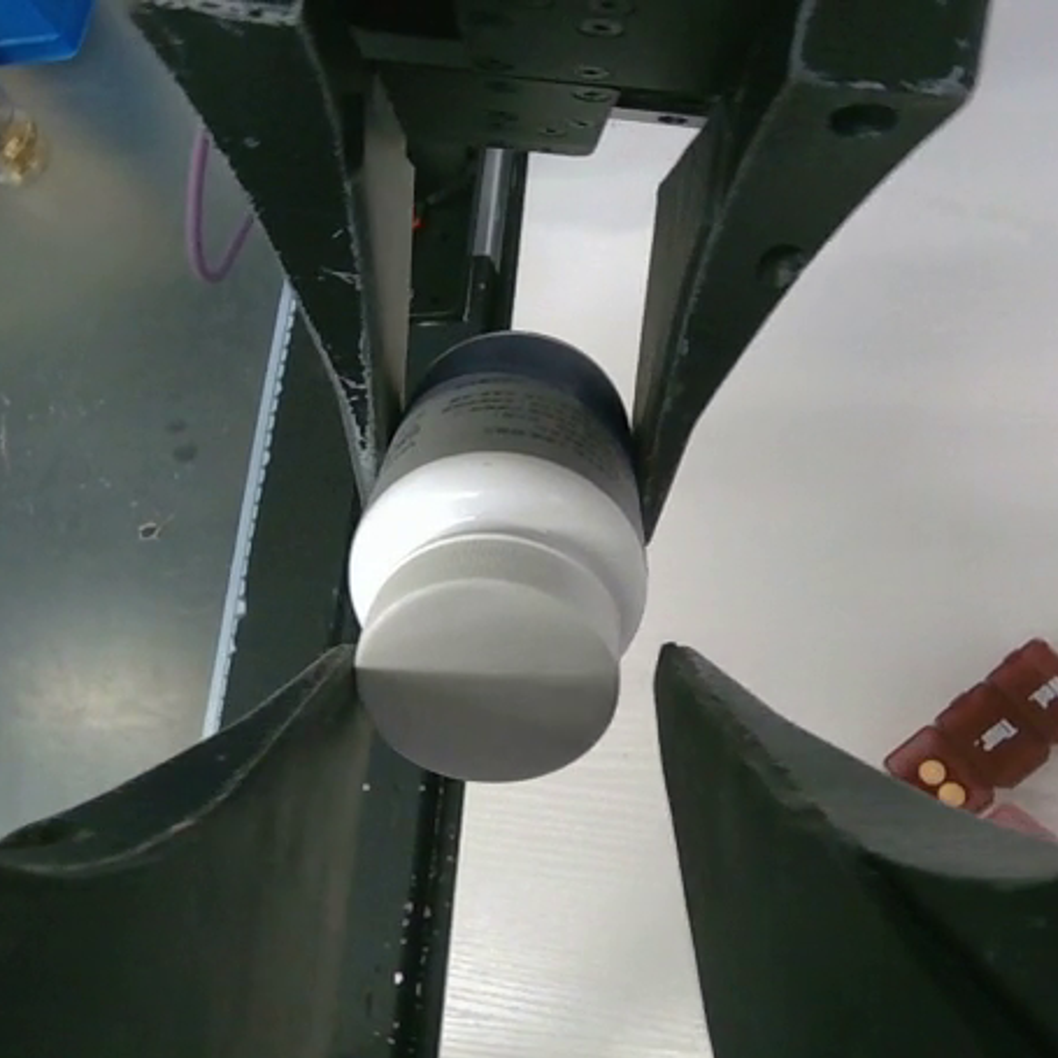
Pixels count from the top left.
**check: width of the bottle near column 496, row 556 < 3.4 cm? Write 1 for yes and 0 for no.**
0

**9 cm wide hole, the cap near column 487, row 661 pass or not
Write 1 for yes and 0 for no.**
1

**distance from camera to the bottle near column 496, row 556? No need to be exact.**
Roughly 13 cm

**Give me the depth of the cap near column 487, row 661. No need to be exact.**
Roughly 13 cm

